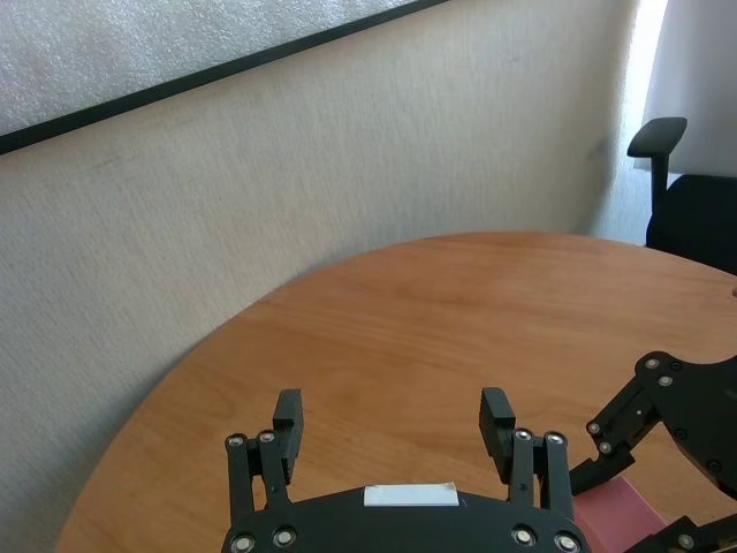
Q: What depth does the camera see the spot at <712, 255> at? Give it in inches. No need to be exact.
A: The camera is 39 in from the spot at <712, 255>.
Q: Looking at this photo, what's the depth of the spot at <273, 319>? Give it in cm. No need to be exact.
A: Somewhere near 50 cm.
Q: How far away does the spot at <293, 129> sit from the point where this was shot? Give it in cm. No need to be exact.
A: About 50 cm from the camera.
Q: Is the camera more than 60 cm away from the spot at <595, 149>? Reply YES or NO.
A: YES
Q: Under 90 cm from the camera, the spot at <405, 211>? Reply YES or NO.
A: YES
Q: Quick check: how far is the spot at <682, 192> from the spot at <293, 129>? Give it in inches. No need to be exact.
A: Roughly 44 in in a straight line.
